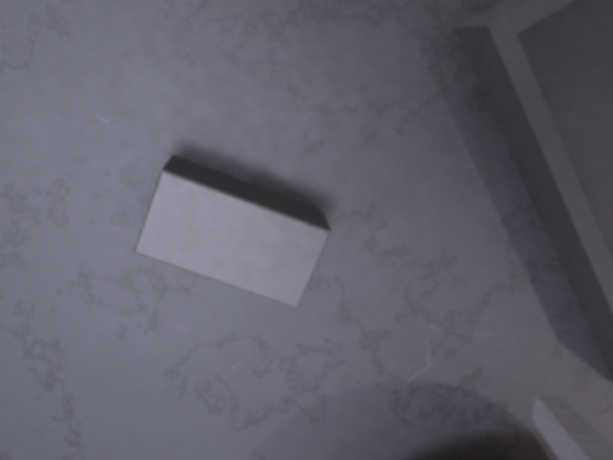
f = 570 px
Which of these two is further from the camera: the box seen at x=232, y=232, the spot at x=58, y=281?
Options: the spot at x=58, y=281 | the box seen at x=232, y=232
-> the spot at x=58, y=281
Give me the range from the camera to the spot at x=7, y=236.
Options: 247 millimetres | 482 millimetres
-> 247 millimetres
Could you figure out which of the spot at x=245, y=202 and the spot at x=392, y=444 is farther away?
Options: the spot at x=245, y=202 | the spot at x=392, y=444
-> the spot at x=392, y=444
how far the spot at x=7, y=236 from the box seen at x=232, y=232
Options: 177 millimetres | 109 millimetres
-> 109 millimetres
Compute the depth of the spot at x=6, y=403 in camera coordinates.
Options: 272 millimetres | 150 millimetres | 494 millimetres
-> 272 millimetres
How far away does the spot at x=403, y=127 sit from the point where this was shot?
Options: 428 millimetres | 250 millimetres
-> 250 millimetres
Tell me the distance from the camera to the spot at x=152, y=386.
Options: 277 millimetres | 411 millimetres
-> 277 millimetres
